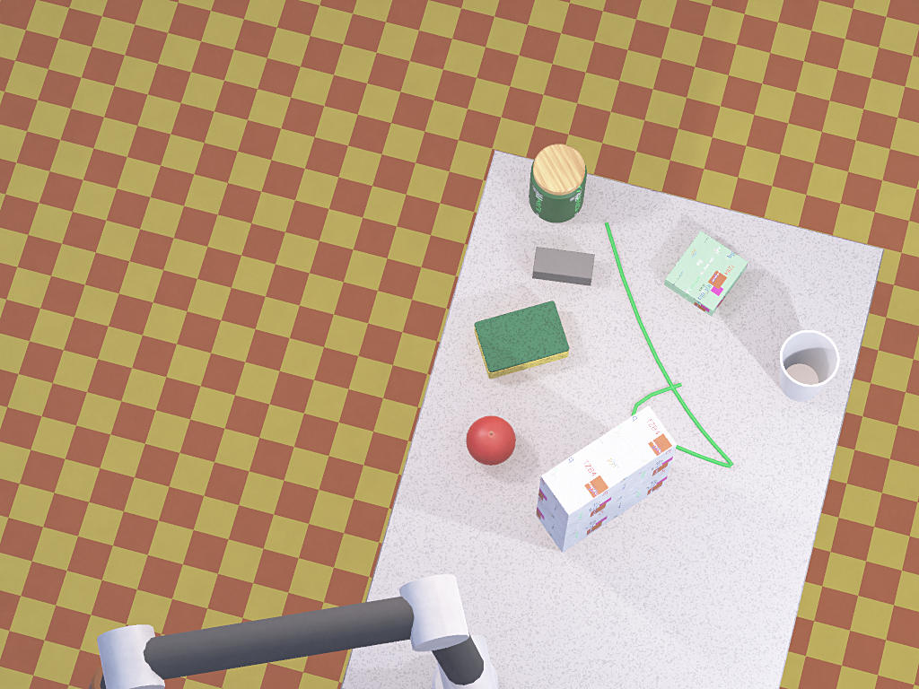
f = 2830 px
The sponge @ (521,339) appears at a camera distance of 3.8 m.
The depth of the cup @ (807,364) is 3.8 m.
Of the spot at pixel (371,377) and the box @ (705,273), the one nearer the lens is the box @ (705,273).
Of the two, the spot at pixel (557,266) and the spot at pixel (323,615), the one nearest the camera is the spot at pixel (323,615).
